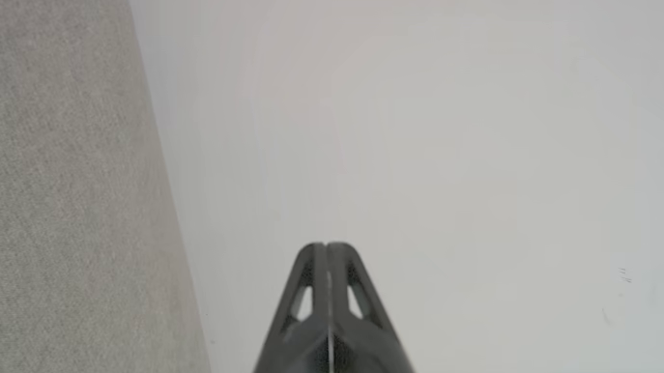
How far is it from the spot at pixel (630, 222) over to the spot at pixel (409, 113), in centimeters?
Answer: About 34.2cm, straight-line.
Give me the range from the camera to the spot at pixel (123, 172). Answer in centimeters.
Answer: It's roughly 32.3cm from the lens.
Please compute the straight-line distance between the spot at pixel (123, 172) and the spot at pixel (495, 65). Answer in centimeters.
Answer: Looks like 42.2cm.
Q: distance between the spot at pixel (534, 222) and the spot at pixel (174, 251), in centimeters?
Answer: Straight line: 47.2cm.
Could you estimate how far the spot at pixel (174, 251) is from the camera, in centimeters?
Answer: Maybe 44.7cm.
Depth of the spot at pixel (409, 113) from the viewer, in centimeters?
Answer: The depth is 58.7cm.
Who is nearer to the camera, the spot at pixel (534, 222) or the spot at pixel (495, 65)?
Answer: Looks like the spot at pixel (495, 65).
